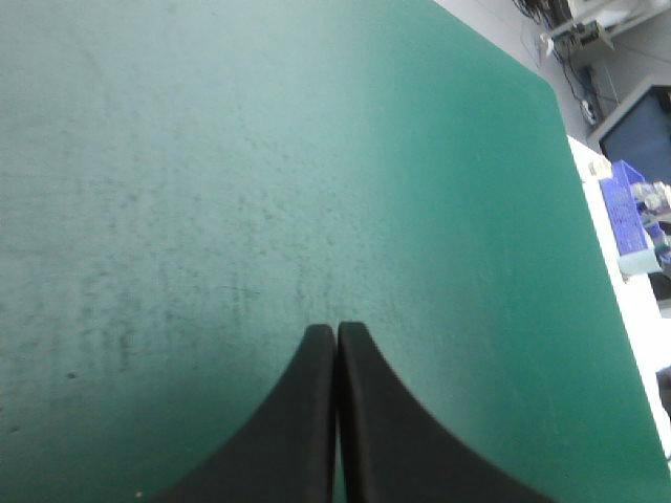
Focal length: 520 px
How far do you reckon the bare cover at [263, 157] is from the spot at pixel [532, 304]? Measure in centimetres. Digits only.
38.3
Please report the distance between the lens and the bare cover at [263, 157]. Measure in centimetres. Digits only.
38.0
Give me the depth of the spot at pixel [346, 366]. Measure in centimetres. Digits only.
9.5
